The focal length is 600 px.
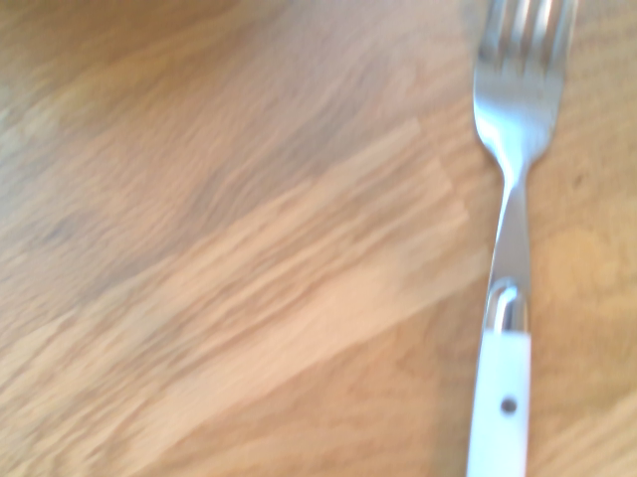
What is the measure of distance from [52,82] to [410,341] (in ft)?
0.483

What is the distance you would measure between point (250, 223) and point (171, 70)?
59mm

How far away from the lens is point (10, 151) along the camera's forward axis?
0.666 ft

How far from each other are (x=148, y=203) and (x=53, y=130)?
0.133ft

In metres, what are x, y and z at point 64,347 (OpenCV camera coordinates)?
(-0.083, 0.037, 0.197)

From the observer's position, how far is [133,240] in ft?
0.659

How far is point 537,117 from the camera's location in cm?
19.5

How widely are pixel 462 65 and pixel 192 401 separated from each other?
14.2 cm

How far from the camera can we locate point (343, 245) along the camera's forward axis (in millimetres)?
200

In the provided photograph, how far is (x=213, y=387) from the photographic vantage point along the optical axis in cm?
19.4

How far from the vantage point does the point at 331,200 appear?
0.666ft

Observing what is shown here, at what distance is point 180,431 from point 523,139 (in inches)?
5.65

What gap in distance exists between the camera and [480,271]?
195 millimetres

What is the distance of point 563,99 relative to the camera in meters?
0.198

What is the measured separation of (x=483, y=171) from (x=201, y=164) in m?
0.094

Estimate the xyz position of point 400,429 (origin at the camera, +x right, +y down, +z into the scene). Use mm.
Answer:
(25, 62, 191)

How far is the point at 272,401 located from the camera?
19.3 cm

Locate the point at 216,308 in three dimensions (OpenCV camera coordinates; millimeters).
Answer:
(-34, 25, 197)
